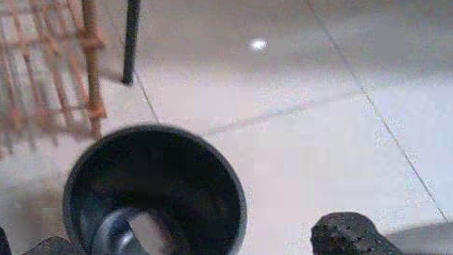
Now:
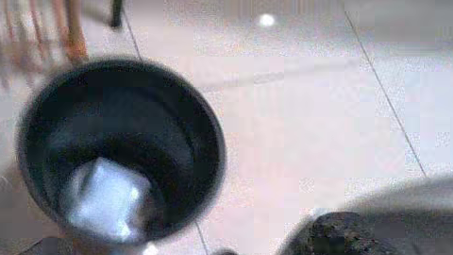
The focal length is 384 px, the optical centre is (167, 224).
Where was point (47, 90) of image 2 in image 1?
[82, 158]
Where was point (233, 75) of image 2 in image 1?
[239, 117]
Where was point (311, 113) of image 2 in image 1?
[314, 145]
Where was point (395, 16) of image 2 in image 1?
[382, 48]
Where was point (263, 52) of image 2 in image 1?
[264, 93]
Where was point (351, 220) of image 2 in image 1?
on the gripper
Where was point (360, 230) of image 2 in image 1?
on the gripper
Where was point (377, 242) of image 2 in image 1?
on the gripper
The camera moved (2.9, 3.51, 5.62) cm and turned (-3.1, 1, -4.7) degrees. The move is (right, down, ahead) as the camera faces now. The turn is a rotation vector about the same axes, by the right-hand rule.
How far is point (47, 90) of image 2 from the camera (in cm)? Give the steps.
Match in image 1: (82, 158)
Lens distortion: small
Corrected for the turn = (82, 158) rotated by (3.1, -1, 4.7) degrees = (81, 129)
Parallax in y = 129 − 90 = 39 px
Pixels from centre = 129 − 224 = -95 px
Depth = (focal length × move down − pixels from centre × move ahead) ÷ parallax = (384 × 3.51 − (-95) × 5.62) ÷ 39 = (1347.84 − (-533.9)) ÷ 39 = 1881.74 ÷ 39 = 48.2 cm
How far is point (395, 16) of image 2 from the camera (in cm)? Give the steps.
Match in image 1: (382, 48)
Lens distortion: small
Corrected for the turn = (382, 48) rotated by (3.1, -1, 4.7) degrees = (393, 43)
Parallax in y = 43 − 16 = 27 px
Pixels from centre = 43 − 224 = -181 px
Depth = (focal length × move down − pixels from centre × move ahead) ÷ parallax = (384 × 3.51 − (-181) × 5.62) ÷ 27 = (1347.84 − (-1017.22)) ÷ 27 = 2365.06 ÷ 27 = 87.6 cm
